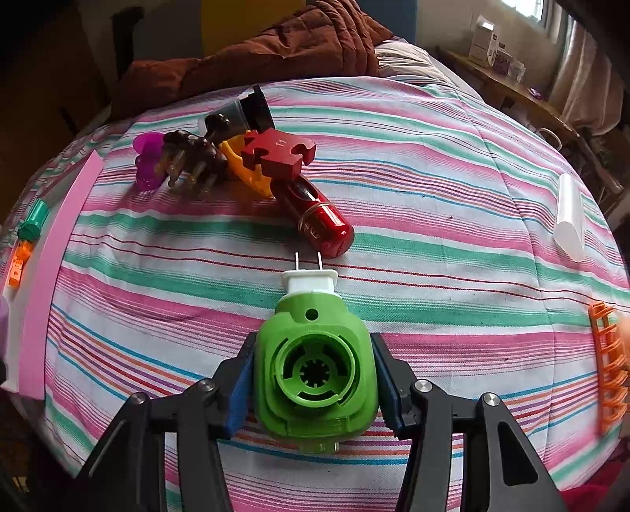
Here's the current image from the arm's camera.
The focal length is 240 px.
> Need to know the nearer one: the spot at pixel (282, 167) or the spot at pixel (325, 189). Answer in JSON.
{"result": "spot at pixel (282, 167)"}
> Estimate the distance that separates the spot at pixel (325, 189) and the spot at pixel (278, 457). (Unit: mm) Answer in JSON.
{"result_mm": 174}
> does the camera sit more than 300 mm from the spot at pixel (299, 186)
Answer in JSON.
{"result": false}
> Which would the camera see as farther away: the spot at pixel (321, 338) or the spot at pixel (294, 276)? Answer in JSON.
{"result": "spot at pixel (294, 276)"}
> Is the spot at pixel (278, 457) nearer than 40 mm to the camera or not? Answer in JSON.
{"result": false}
